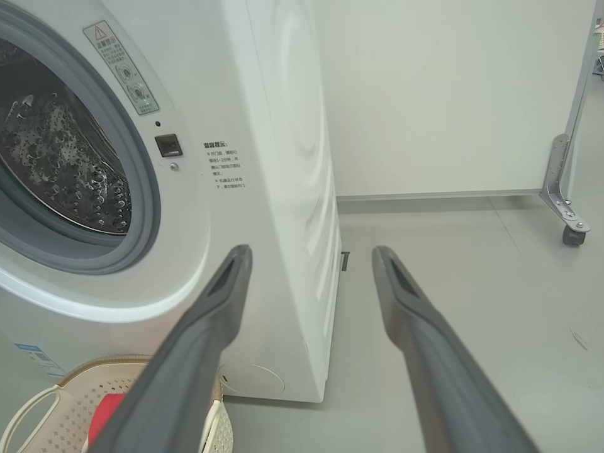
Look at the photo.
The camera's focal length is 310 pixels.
Input: how far is it point 0,24 to point 26,304
In cm, please. Just the number.
Output: 40.8
Input: Locate the caster leg with one point.
Output: 567,220
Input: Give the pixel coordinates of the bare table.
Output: Can't see any bare table.
